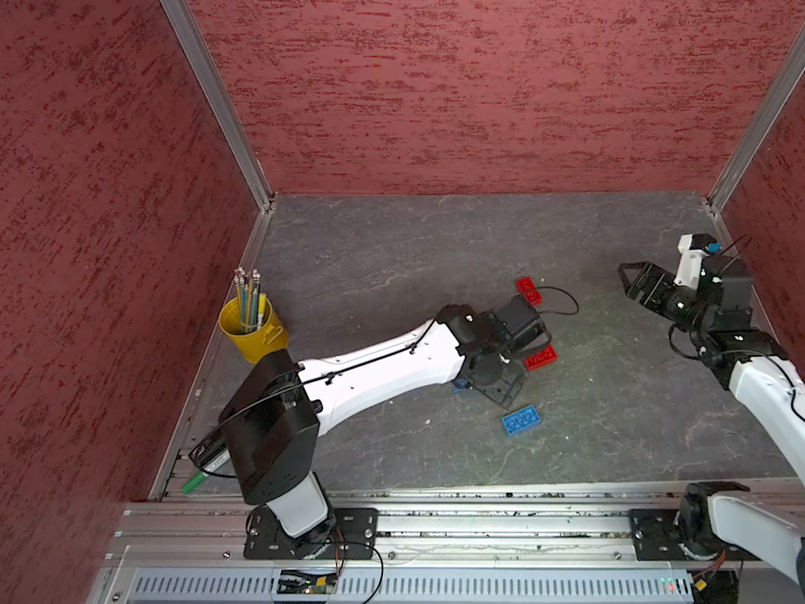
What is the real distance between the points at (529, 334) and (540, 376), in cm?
32.1
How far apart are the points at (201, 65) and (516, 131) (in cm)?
67.2
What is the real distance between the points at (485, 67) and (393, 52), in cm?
18.9
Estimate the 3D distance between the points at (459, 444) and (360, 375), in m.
0.439
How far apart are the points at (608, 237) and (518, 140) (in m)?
0.325
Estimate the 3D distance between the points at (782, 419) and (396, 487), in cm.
59.0
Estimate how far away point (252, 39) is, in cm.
94.1
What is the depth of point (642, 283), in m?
0.756
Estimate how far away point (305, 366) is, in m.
0.469
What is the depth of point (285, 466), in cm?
43.9
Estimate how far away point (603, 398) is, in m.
0.903
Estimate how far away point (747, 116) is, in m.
1.083
